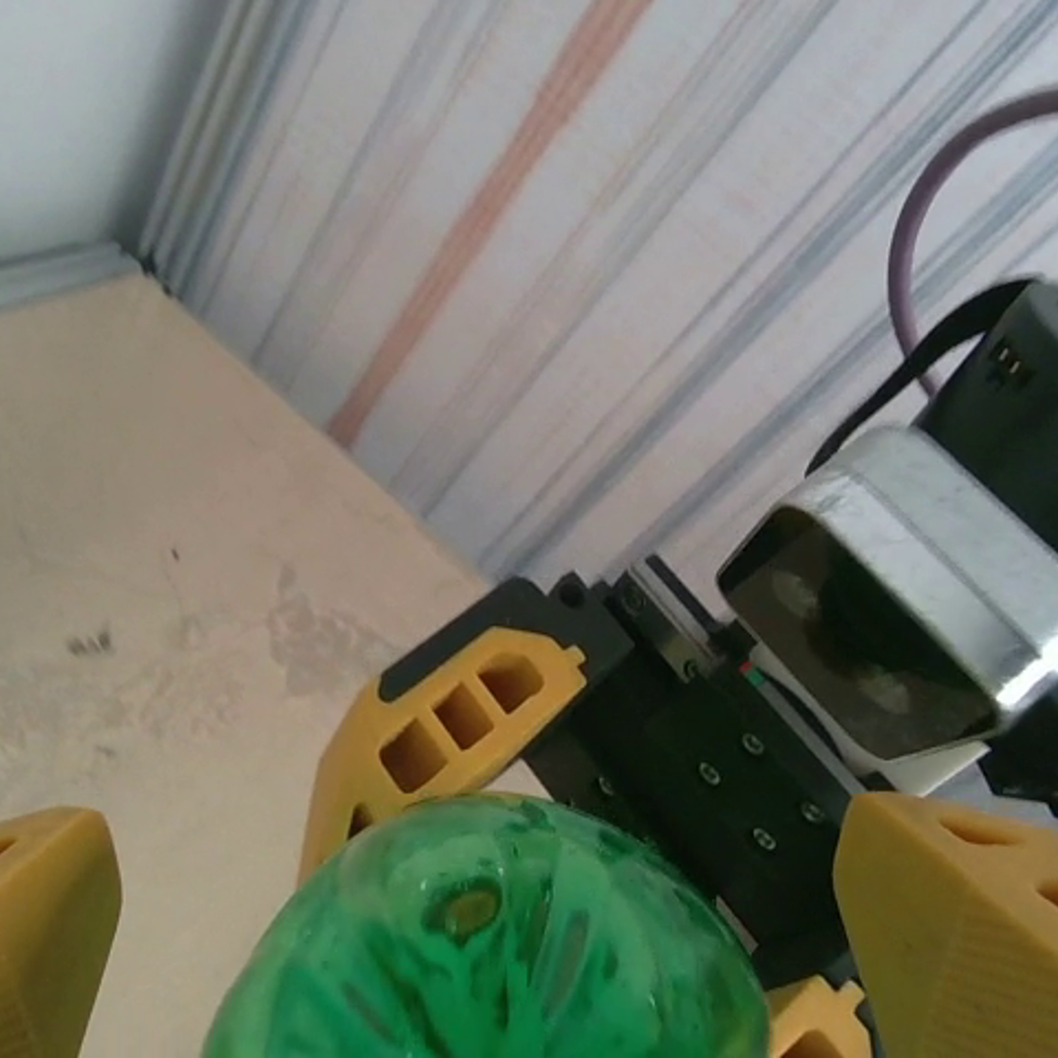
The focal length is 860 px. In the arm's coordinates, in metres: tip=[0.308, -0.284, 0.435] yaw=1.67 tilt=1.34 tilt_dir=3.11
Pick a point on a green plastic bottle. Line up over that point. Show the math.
Green plastic bottle: at (486, 926)
Spot straight below the gripper: (468, 836)
Gap right in the image: about 0.001 m
Gap up in the image: about -0.010 m
Image right, in the arm's axes = (cos(yaw), sin(yaw)) = (cos(1.67), sin(1.67)) = (-0.099, 0.995)
Image up, in the arm's axes = (-sin(yaw), cos(yaw)) = (-0.995, -0.099)
Move = gap right * image right + gap up * image up = 0.001 * (-0.099, 0.995) + (-0.010) * (-0.995, -0.099) = (0.010, 0.002) m
New position = tip + move = (0.308, -0.284) + (0.010, 0.002) = (0.318, -0.282) m
Length of the move = sqrt(0.010^2 + 0.002^2) = 0.010 m
Lined up before moving (within 0.02 m)? 0.010 < 0.02, so yes
